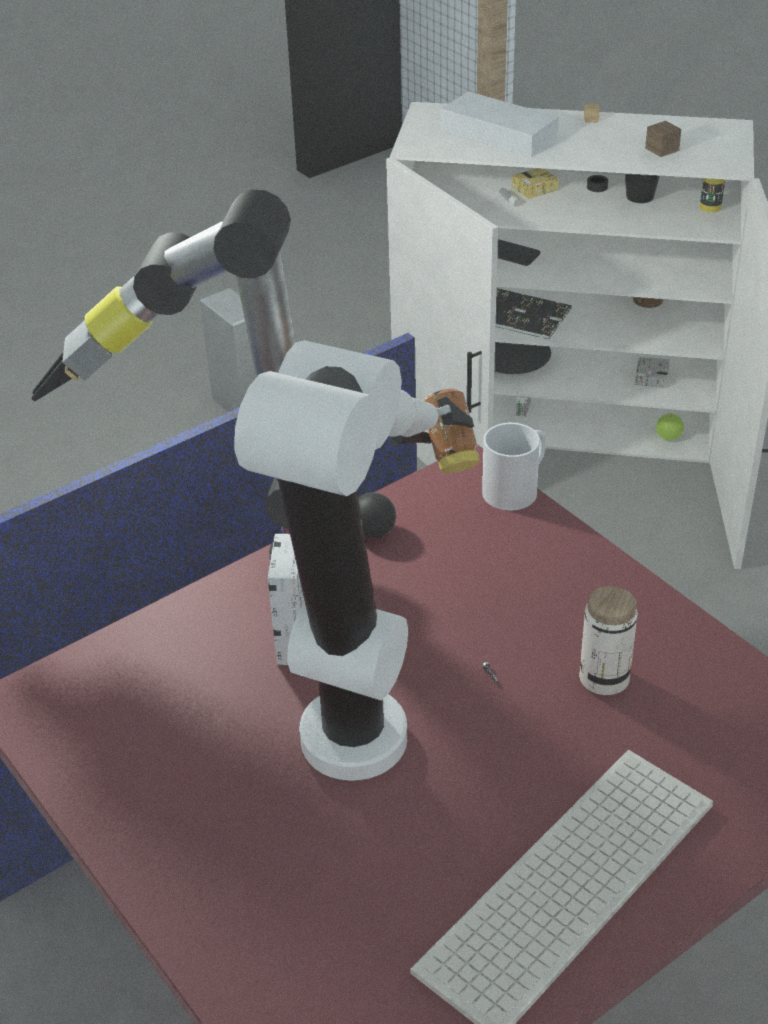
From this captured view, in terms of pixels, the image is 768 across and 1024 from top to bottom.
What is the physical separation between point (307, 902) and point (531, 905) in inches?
10.64

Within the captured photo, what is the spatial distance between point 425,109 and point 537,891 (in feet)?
6.752

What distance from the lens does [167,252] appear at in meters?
1.974

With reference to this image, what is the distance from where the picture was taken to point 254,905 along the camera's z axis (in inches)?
69.13

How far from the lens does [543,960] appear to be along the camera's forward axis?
1.668 metres

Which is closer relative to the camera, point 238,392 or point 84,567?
point 84,567

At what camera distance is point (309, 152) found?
4.583 meters

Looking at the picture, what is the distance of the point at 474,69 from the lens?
4.339m

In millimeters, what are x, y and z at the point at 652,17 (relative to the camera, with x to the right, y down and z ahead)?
(1033, -1903, 5580)

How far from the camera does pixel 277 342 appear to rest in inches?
76.03

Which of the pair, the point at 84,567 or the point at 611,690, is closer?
the point at 611,690

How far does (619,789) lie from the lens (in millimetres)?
1858

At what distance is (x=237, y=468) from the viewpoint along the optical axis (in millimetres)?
2385

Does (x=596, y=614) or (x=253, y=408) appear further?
(x=596, y=614)

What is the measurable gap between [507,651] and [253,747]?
0.391 metres

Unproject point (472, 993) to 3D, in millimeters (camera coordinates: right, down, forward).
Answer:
(100, 544, 1638)

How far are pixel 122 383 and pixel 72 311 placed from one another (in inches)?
15.95
